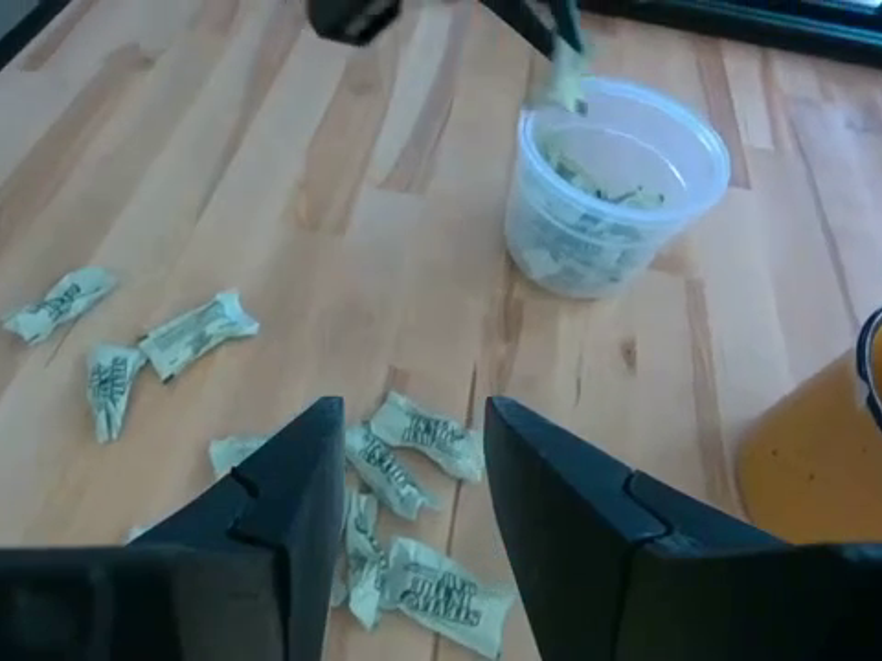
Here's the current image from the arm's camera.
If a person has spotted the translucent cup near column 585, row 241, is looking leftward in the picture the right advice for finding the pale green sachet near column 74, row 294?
yes

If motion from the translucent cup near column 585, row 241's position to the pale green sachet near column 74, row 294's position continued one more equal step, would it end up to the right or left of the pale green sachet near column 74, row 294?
left

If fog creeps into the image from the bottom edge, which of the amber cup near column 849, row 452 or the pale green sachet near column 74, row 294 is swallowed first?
the amber cup

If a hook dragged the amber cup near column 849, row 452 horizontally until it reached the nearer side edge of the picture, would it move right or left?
right

